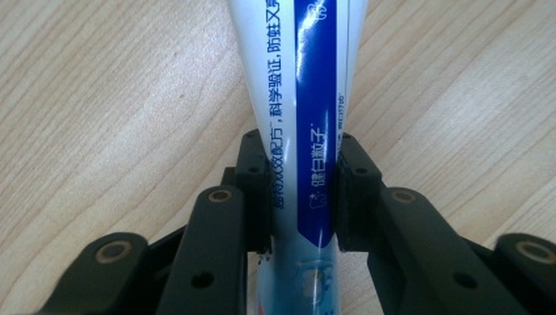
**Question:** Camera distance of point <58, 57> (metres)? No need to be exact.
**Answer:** The depth is 0.11 metres.

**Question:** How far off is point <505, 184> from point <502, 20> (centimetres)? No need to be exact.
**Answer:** Just about 7 centimetres.

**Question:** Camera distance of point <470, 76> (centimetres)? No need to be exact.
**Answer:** It's 12 centimetres away.

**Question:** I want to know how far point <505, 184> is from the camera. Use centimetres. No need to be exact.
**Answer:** 13 centimetres or so.

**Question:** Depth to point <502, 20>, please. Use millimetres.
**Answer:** Depth: 113 millimetres.

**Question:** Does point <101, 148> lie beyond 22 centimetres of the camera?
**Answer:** No.

